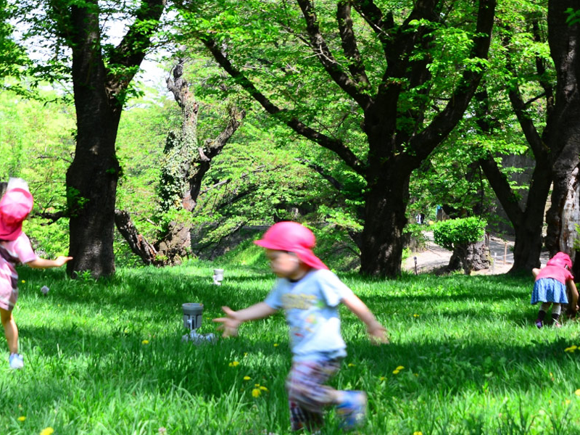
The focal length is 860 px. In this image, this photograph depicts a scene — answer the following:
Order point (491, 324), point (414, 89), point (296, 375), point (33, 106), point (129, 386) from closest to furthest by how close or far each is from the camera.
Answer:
point (296, 375)
point (129, 386)
point (491, 324)
point (414, 89)
point (33, 106)

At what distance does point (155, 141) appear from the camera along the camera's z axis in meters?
37.7

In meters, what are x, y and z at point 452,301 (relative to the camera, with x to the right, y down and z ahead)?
(2.57, 1.34, 13.79)

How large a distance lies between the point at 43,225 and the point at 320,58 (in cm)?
1684

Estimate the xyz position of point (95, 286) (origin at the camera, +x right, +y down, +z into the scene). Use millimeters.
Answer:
(-2939, 1034, 12956)

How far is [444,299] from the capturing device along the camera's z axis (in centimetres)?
1438

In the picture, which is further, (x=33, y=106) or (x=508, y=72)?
(x=33, y=106)

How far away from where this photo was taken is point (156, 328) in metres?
9.00

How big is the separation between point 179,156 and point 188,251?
3531 mm

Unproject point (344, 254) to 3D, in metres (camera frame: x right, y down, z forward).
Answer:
(2.68, 1.82, 43.15)

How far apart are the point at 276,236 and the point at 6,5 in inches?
487

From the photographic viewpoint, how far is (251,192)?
36313 mm

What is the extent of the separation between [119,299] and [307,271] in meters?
8.03

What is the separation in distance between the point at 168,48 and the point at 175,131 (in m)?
13.8

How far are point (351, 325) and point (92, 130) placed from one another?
620 cm

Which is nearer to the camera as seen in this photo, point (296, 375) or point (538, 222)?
point (296, 375)

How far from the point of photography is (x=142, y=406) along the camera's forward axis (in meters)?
4.44

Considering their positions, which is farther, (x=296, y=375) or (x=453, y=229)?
(x=453, y=229)

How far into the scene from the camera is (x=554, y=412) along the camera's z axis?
4.44 m

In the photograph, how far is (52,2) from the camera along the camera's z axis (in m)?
13.5

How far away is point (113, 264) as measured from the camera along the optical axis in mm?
14759

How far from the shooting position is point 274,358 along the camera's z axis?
643 cm

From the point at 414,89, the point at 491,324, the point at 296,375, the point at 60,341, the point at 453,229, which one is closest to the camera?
the point at 296,375
